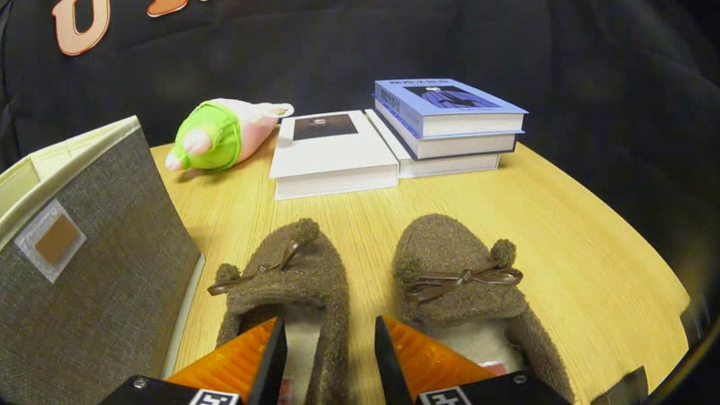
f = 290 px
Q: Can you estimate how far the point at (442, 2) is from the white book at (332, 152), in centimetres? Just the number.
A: 59.9
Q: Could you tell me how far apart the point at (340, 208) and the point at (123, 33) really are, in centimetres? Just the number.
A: 78.1
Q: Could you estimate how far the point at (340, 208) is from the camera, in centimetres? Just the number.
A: 34.6
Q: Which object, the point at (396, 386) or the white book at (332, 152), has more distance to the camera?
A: white book at (332, 152)
